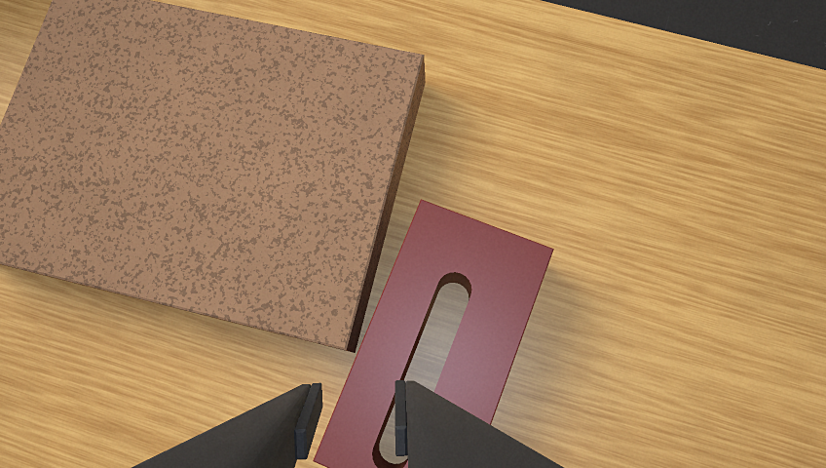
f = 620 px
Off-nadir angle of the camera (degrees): 13
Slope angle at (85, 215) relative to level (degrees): 0
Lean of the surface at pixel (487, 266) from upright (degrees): 90
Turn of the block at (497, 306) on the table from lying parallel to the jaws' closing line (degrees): 66
